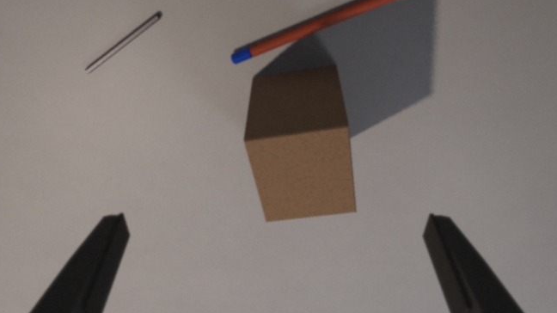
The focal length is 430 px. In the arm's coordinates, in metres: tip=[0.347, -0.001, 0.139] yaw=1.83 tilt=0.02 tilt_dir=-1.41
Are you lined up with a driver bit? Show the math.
Driver bit: pixel (123, 43)
Going straight down, the gripper lands at: (282, 11)
Gap right in the picture ≈ -0.109 m
Gap up in the picture ≈ -0.021 m
Picture right, in the arm's axes = (cos(yaw), sin(yaw)) = (cos(1.83), sin(1.83)) = (-0.256, 0.967)
Picture up, in the arm's axes = (-sin(yaw), cos(yaw)) = (-0.967, -0.256)
Move = gap right · picture right + gap up · picture up = -0.109 · (-0.256, 0.967) + (-0.021) · (-0.967, -0.256) = (0.048, -0.100) m
Target = tip + move = (0.347, -0.001) + (0.048, -0.100) = (0.395, -0.101) m
Distance to move = √(0.048² + (-0.100)²) = 0.111 m
Lined up (within 0.02 m)? 0.111 ≥ 0.02, so no
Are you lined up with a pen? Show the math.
Pen: pixel (338, 16)
Going straight down, the gripper lands at: (282, 11)
Gap right in the picture ≈ 0.036 m
Gap up in the picture ≈ -0.001 m
Picture right, in the arm's axes = (cos(yaw), sin(yaw)) = (cos(1.83), sin(1.83)) = (-0.256, 0.967)
Picture up, in the arm's axes = (-sin(yaw), cos(yaw)) = (-0.967, -0.256)
Move = gap right · picture right + gap up · picture up = 0.036 · (-0.256, 0.967) + (-0.001) · (-0.967, -0.256) = (-0.008, 0.035) m
Target = tip + move = (0.347, -0.001) + (-0.008, 0.035) = (0.339, 0.034) m
Distance to move = √((-0.008)² + 0.035²) = 0.036 m
Lined up (within 0.02 m)? 0.036 ≥ 0.02, so no
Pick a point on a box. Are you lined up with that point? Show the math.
Box: pixel (300, 144)
Going straight down, the gripper lands at: (282, 11)
Gap right in the picture ≈ 0.012 m
Gap up in the picture ≈ -0.049 m
Picture right, in the arm's axes = (cos(yaw), sin(yaw)) = (cos(1.83), sin(1.83)) = (-0.256, 0.967)
Picture up, in the arm's axes = (-sin(yaw), cos(yaw)) = (-0.967, -0.256)
Move = gap right · picture right + gap up · picture up = 0.012 · (-0.256, 0.967) + (-0.049) · (-0.967, -0.256) = (0.044, 0.024) m
Target = tip + move = (0.347, -0.001) + (0.044, 0.024) = (0.391, 0.023) m
Distance to move = √(0.044² + 0.024²) = 0.050 m
Lined up (within 0.02 m)? 0.050 ≥ 0.02, so no
